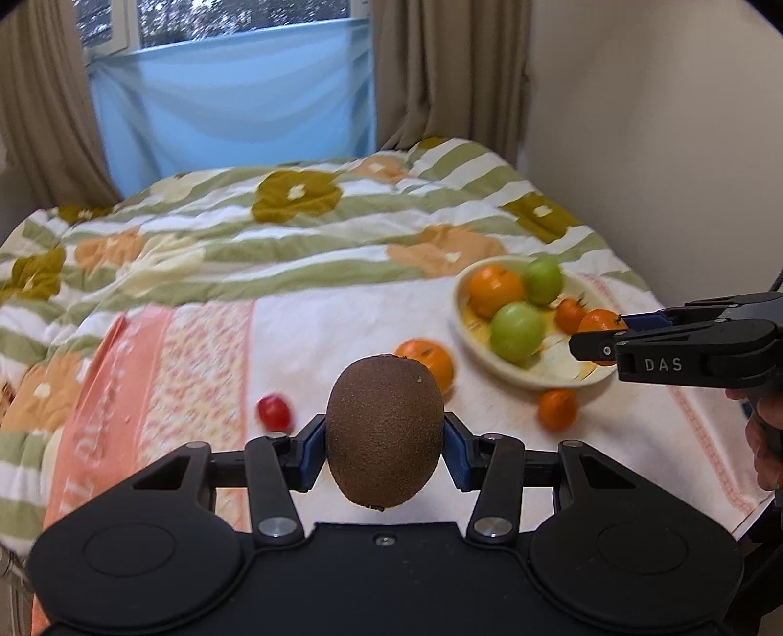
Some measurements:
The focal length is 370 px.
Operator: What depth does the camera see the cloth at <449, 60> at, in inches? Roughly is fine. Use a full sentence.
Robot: From where the picture was taken, the cloth at <449, 60> is about 39 in away.
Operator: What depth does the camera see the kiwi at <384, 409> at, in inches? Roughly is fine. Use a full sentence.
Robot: From where the picture was taken, the kiwi at <384, 409> is about 5 in away.
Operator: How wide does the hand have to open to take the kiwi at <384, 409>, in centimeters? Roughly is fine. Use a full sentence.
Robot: To fit around the kiwi at <384, 409>, the fingers should spread 4 cm.
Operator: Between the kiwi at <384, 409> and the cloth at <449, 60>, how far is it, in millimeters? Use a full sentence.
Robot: The real-world distance between the cloth at <449, 60> and the kiwi at <384, 409> is approximately 1332 mm.
